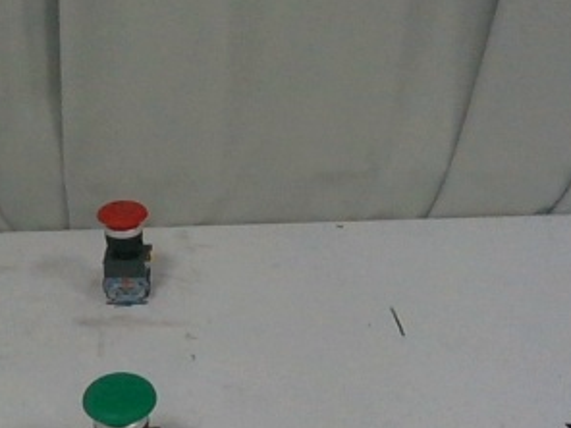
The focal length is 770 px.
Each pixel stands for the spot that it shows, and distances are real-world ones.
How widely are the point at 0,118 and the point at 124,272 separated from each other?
172 mm

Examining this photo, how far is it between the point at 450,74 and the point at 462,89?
0.061 feet

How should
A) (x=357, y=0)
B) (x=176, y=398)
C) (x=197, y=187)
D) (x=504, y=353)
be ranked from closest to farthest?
(x=176, y=398)
(x=504, y=353)
(x=357, y=0)
(x=197, y=187)

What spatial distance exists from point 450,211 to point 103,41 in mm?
354

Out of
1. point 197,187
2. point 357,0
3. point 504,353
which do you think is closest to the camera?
point 504,353

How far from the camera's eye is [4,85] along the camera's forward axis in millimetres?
603

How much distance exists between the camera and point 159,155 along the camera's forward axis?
662 millimetres

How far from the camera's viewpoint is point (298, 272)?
651 mm

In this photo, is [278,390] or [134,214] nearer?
[278,390]

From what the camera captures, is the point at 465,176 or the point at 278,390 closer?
the point at 278,390

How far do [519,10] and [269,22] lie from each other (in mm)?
194

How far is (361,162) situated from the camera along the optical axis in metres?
0.70

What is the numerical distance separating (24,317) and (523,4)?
456 millimetres

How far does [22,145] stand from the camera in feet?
2.09

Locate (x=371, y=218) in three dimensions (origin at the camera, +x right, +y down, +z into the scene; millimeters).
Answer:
(77, 6, 738)

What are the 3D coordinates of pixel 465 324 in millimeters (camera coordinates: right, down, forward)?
(133, 84, 595)

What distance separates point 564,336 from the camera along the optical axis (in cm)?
59.0

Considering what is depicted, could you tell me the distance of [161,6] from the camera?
59.1 centimetres

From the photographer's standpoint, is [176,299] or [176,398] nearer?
[176,398]

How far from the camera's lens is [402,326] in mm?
590

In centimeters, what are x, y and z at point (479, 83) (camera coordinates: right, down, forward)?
(15.5, -10.5, 66.6)

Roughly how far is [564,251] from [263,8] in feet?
1.10

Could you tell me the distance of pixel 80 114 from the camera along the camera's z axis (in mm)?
626
